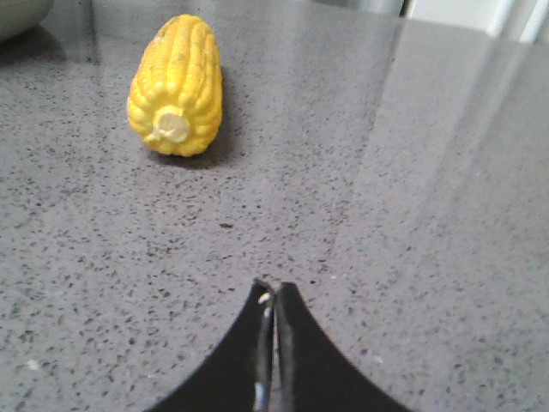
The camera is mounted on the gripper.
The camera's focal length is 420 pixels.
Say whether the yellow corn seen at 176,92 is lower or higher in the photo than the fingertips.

Higher

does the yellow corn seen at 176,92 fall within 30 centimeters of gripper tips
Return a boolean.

True

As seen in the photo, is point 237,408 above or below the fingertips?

Below

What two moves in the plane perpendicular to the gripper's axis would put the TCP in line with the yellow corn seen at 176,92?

4.9 centimeters left; 4.6 centimeters up

